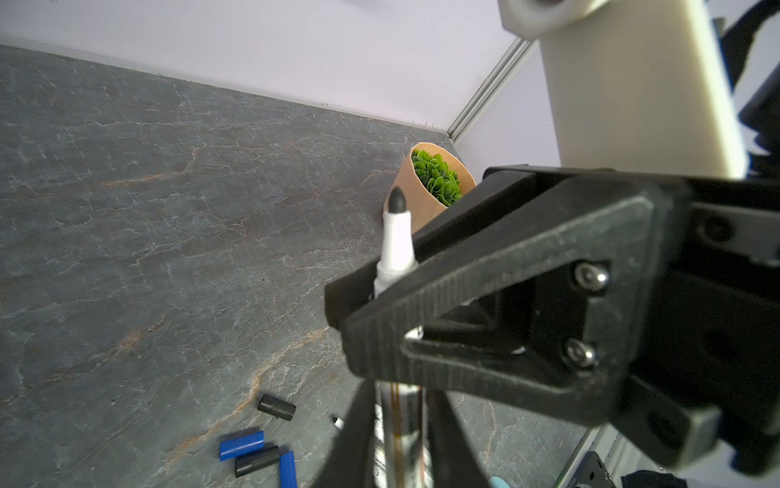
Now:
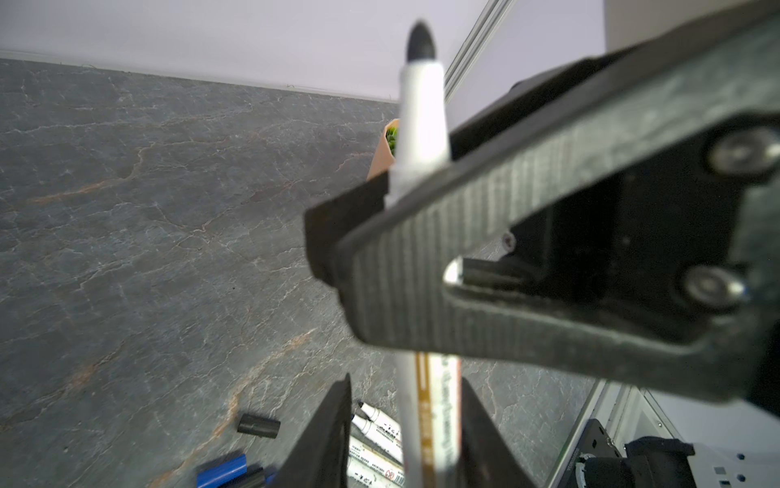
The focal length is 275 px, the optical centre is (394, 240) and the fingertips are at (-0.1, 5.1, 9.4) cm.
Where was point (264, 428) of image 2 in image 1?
[281, 409]
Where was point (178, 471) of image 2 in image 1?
[204, 437]
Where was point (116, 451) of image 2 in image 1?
[154, 411]
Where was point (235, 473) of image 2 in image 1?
[253, 447]
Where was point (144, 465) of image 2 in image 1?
[176, 427]
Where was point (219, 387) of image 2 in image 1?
[244, 367]
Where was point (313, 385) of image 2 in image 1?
[326, 377]
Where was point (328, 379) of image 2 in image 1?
[341, 374]
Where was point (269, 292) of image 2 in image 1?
[294, 287]
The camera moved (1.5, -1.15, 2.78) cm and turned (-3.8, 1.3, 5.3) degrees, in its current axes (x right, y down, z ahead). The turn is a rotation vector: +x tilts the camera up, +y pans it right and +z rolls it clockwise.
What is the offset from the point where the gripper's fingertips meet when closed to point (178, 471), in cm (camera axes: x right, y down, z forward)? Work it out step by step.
Match in image 1: (204, 437)
Lens distortion: small
Corrected for the turn = (204, 437) rotated by (3.8, -1.3, -5.3) degrees = (221, 429)
Disparity in x = 221 − 178 = 43 px
Pixels from centre = 221 − 394 = -173 px
Depth = (focal length × move right − pixels from centre × move ahead) ÷ disparity = (275 × 1.5 − (-173) × 2.78) ÷ 43 = (412.5 − (-480.94)) ÷ 43 = 893.44 ÷ 43 = 20.8 cm
Right of the camera ≈ -16.5 cm
Down from the camera ≈ 16.4 cm
Offset = (right, down, depth) − fingertips = (-16.5, 16.4, 20.8) − (-0.1, 5.1, 9.4) = (-16.4, 11.3, 11.4) cm
Between the fingers? no
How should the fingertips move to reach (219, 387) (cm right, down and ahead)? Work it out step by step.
Match in image 1: (244, 367)
Lens distortion: small
Corrected for the turn = (244, 367) rotated by (3.8, -1.3, -5.3) degrees = (252, 360)
Disparity in x = 252 − 219 = 33 px
Pixels from centre = 252 − 394 = -142 px
Depth = (focal length × move right − pixels from centre × move ahead) ÷ disparity = (275 × 1.5 − (-142) × 2.78) ÷ 33 = (412.5 − (-394.76)) ÷ 33 = 807.26 ÷ 33 = 24.5 cm
Right of the camera ≈ -15.7 cm
Down from the camera ≈ 12.3 cm
Offset = (right, down, depth) − fingertips = (-15.7, 12.3, 24.5) − (-0.1, 5.1, 9.4) = (-15.6, 7.2, 15.1) cm
Between the fingers? no
